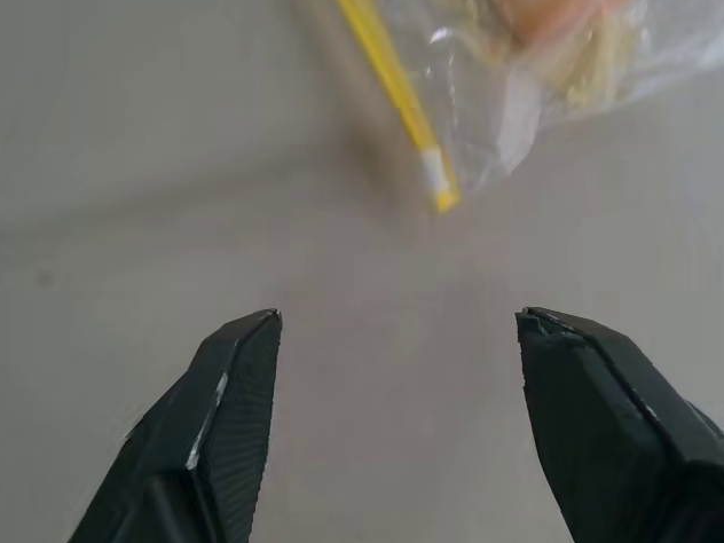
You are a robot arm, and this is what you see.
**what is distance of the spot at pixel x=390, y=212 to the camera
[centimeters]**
13.8 centimeters from the camera.

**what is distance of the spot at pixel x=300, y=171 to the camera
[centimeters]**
13.2 centimeters from the camera.

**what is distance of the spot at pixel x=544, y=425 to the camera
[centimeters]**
8.5 centimeters from the camera.

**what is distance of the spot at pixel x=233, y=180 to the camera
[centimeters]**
12.5 centimeters from the camera.

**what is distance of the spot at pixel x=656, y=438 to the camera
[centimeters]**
6.0 centimeters from the camera.

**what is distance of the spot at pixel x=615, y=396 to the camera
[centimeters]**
6.6 centimeters from the camera.

